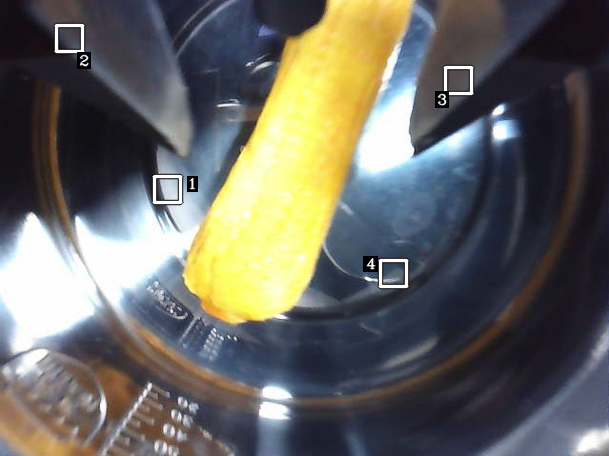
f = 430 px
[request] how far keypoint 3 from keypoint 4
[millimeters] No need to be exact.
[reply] approx. 93 mm
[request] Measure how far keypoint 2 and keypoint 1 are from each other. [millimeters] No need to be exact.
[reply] approx. 92 mm
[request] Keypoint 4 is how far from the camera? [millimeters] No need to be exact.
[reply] approx. 174 mm
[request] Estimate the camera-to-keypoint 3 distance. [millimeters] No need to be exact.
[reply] approx. 97 mm
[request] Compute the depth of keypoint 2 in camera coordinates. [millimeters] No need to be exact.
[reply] approx. 76 mm
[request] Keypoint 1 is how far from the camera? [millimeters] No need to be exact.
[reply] approx. 166 mm
